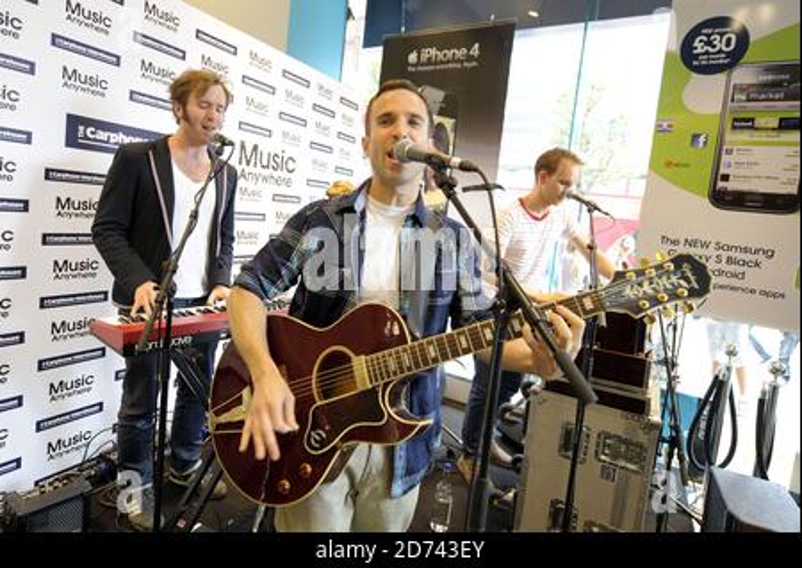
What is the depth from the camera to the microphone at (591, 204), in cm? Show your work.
Edges: (567, 191), (612, 218)
Actual size across the line of sight ≈ 24.3 cm
Apparent size = √((612 - 567)² + (218 - 191)²) = 52 px
Focal length ≈ 530 px
Distance = focal length × actual size / apparent size = 530 × 24.3 / 52 = 247.7 cm
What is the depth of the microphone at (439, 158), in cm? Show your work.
Edges: (395, 142), (478, 172)
Actual size across the line of sight ≈ 20.1 cm
Apparent size = √((478 - 395)² + (172 - 142)²) = 88 px
Distance = focal length × actual size / apparent size = 530 × 20.1 / 88 = 121.1 cm
